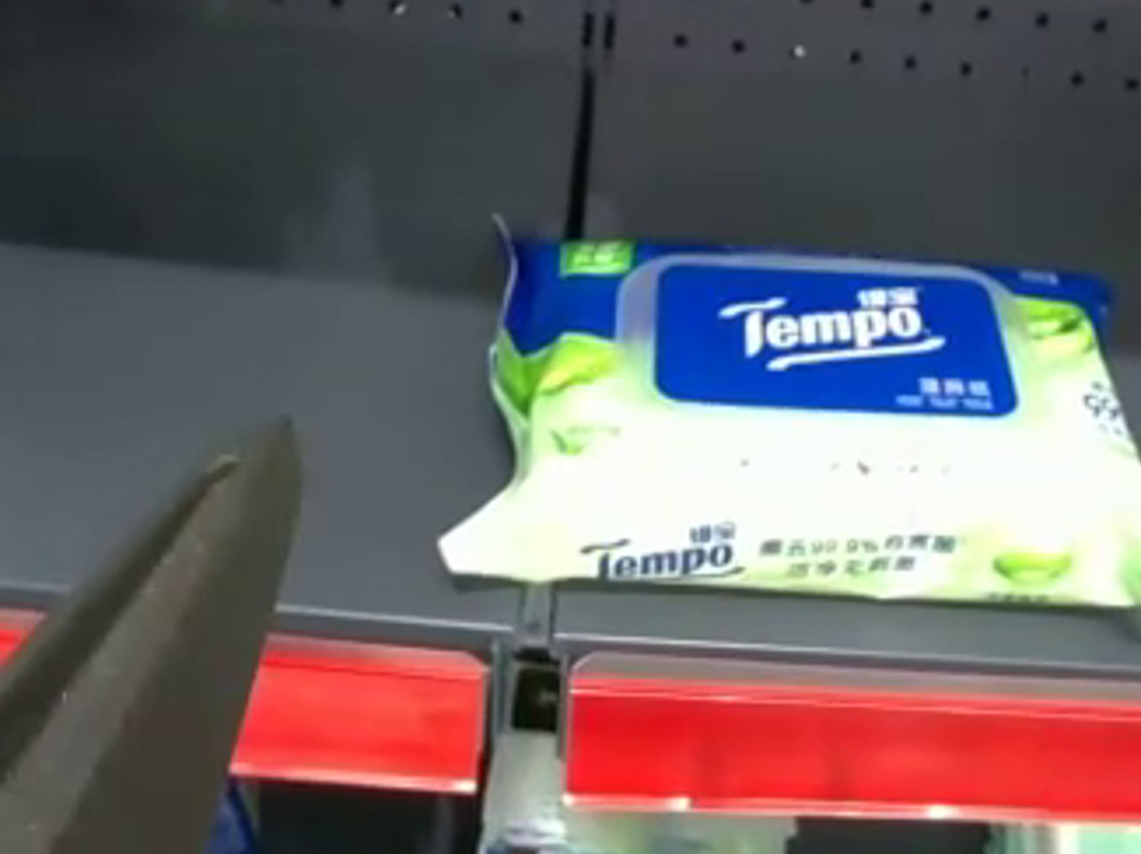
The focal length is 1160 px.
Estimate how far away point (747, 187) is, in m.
0.455
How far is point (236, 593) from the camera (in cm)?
10.4
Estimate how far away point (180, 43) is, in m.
0.472
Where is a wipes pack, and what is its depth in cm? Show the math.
Pixel: (817, 425)
Edge pixels: (502, 407), (1128, 439)
Apparent size = sqrt((1128 - 502)^2 + (439 - 407)^2) = 627 px
Real size ≈ 17.2 cm
Depth = focal length * real size / apparent size = 1160 * 17.2 / 627 = 31.8 cm
